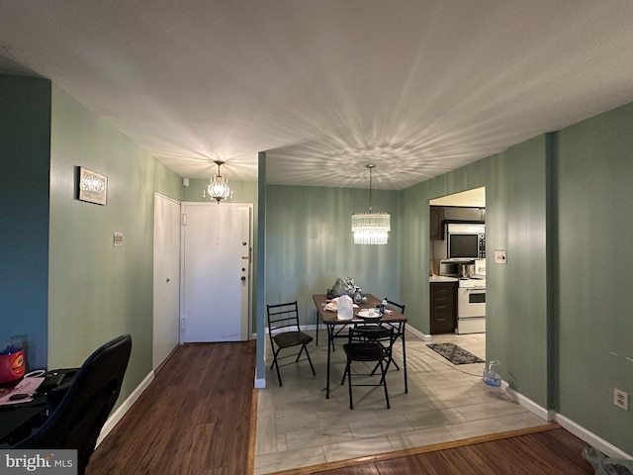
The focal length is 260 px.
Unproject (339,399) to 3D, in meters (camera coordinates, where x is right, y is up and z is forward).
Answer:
(0.22, -1.52, 2.46)

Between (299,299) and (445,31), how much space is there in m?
3.88

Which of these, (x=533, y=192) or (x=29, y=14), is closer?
(x=29, y=14)

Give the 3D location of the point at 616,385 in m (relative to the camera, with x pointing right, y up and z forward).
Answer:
(2.05, -1.01, 1.79)

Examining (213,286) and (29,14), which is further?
(213,286)

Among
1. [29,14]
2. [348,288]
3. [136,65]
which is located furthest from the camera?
[348,288]

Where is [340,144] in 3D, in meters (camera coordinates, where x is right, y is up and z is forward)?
(0.23, 0.89, 2.53)

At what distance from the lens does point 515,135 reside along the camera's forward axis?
2275 mm

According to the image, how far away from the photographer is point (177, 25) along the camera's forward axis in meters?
1.10

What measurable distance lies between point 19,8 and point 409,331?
16.3 ft

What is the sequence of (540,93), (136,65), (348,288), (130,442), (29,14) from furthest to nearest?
(348,288)
(130,442)
(540,93)
(136,65)
(29,14)

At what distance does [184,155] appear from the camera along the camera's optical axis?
2830mm

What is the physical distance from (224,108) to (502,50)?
5.34 feet

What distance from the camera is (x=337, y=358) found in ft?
10.9

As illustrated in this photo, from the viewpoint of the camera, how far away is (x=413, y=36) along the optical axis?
1.16 meters

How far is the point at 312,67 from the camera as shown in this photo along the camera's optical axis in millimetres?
1374

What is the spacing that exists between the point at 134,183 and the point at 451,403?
3.60 metres

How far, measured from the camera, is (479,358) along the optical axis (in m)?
3.32

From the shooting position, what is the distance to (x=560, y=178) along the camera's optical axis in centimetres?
217

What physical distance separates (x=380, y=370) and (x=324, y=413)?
1038mm

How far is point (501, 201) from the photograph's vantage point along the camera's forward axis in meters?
2.70

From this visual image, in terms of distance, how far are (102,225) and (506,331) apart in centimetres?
374

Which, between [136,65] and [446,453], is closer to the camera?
[136,65]
